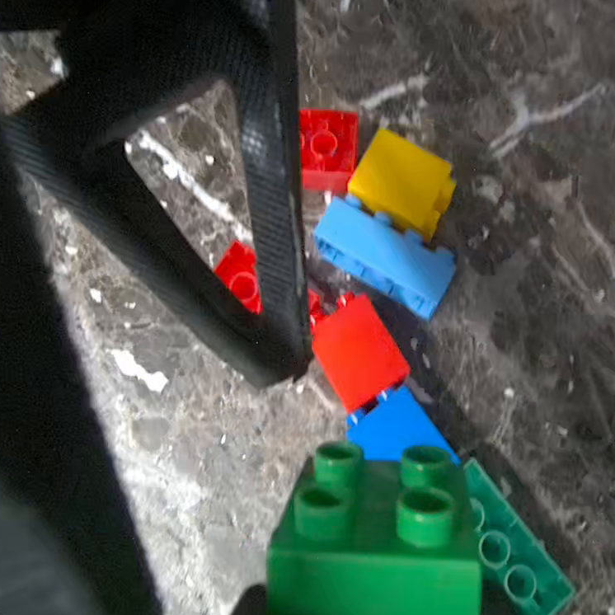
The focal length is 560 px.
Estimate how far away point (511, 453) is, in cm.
26.0
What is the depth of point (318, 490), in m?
0.091
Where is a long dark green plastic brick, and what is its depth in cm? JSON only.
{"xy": [516, 561], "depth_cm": 23.8}
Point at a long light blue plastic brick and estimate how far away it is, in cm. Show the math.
Position in the image: (384, 255)
Edges: (322, 217), (446, 290)
Span in pixels = sqrt((446 - 322)^2 + (290 - 217)^2) = 144 px
Physical span: about 6.3 cm
Distance from the camera = focal length * physical span / span in pixels = 560 * 6.3 / 144 = 24.5 cm
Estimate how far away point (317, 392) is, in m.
0.266
